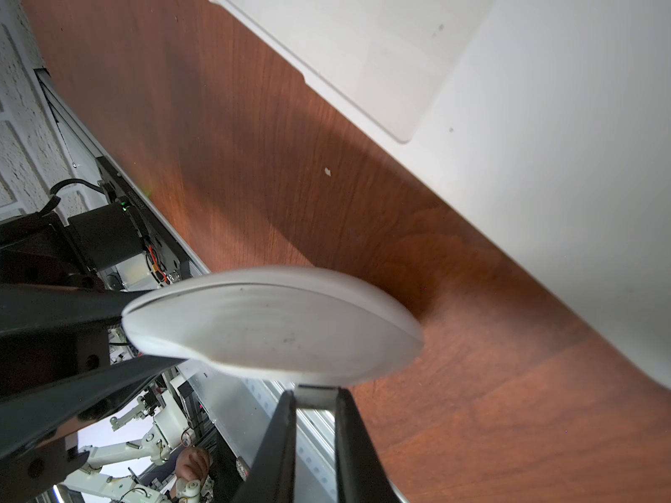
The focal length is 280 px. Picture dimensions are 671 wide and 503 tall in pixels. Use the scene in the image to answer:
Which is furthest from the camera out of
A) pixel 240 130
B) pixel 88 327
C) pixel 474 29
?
pixel 240 130

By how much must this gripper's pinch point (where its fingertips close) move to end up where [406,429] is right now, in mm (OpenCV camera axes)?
(44, 43, 66)

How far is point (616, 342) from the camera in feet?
0.236

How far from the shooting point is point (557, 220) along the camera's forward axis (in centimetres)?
6.9

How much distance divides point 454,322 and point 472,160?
0.060 m

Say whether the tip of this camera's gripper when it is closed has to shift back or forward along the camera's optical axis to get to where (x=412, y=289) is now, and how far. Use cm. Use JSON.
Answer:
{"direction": "forward", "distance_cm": 2.0}

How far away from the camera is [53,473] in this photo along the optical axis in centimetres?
12.2

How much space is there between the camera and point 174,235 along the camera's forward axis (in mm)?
284

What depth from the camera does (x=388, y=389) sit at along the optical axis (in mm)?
156

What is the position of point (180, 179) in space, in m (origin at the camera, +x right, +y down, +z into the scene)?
(-0.124, -0.054, 0.217)

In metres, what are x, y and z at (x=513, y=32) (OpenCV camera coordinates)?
(0.036, -0.042, 0.059)

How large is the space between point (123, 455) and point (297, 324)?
1071mm

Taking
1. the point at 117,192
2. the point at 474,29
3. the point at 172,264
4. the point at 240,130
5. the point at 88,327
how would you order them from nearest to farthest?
the point at 474,29 → the point at 88,327 → the point at 240,130 → the point at 172,264 → the point at 117,192

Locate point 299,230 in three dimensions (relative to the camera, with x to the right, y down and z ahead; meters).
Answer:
(-0.020, -0.010, 0.146)

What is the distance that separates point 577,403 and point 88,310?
0.569 feet

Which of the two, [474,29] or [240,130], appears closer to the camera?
[474,29]

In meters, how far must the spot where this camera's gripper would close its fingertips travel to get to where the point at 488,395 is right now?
0.067

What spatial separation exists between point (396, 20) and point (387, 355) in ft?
0.282

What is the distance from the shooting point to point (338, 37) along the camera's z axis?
82 mm

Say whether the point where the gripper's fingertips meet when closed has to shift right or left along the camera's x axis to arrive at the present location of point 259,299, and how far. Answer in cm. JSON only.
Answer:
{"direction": "left", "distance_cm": 1.8}

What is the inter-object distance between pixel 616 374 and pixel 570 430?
0.028 metres

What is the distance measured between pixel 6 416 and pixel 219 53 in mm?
156

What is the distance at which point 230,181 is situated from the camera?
0.169 metres

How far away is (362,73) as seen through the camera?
0.082m

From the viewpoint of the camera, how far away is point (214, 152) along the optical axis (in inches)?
6.61

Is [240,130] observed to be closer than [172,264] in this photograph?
Yes

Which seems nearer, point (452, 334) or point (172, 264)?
point (452, 334)
